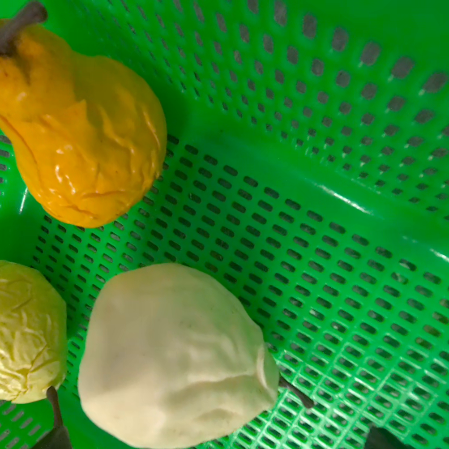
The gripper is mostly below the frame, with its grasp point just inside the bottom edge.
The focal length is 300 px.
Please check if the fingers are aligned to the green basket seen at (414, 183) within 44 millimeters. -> No.
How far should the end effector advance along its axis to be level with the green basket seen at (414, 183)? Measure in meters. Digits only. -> 0.046
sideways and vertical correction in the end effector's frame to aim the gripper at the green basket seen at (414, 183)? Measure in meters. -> 0.066 right / 0.066 up
